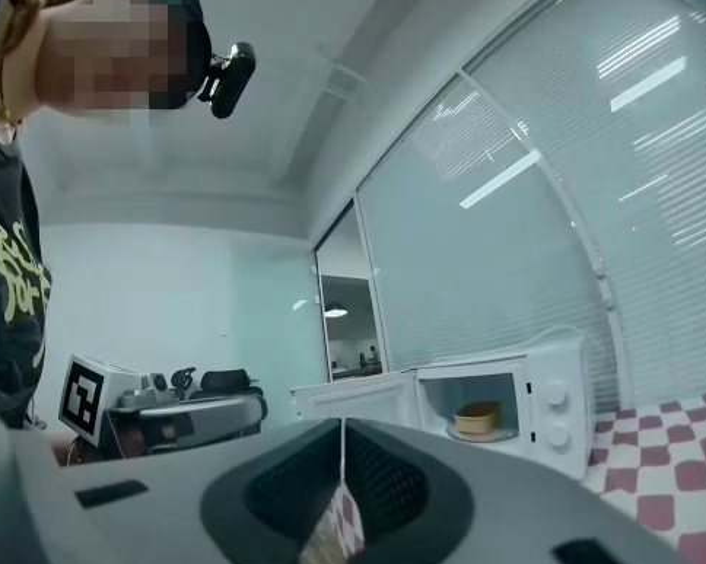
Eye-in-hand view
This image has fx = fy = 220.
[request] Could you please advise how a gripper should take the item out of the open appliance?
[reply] Grip the yellowish container gently by its sides and keep it level while drawing it straight out, clear of the open door.
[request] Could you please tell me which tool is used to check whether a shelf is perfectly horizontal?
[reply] A spirit level
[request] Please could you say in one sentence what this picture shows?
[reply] It shows a gripper in front of an open white microwave holding a yellowish container, with a person standing at the left of a bright room.
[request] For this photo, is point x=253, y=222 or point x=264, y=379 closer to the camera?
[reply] point x=264, y=379
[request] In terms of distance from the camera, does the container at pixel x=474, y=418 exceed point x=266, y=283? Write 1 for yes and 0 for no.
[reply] 0
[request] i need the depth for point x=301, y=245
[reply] 2.50 metres
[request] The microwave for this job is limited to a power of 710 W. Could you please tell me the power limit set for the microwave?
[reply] The power limit is 710 W.
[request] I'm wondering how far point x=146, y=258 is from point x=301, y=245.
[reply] 1.62 metres
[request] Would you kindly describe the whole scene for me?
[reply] The view looks past a gripper's dark jaws toward an open white microwave with a yellowish container inside, next to a red and white checked surface. A person in a dark top with yellow lettering stands at the left, near a device with a black and white square marker. Behind them are pale walls and large glass panels with blinds.
